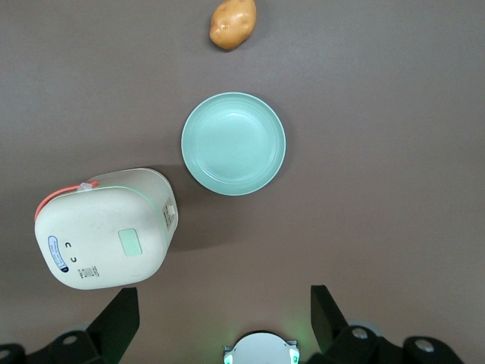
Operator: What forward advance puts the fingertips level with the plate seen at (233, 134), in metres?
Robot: approximately 0.431 metres
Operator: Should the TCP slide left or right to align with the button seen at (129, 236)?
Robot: left
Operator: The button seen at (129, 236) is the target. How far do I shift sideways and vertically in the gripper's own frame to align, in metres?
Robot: left by 0.166 metres; down by 0.063 metres
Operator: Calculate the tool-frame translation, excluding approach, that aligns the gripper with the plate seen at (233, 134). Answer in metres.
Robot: left by 0.017 metres; up by 0.093 metres
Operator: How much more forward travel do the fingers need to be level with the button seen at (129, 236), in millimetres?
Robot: approximately 273 millimetres
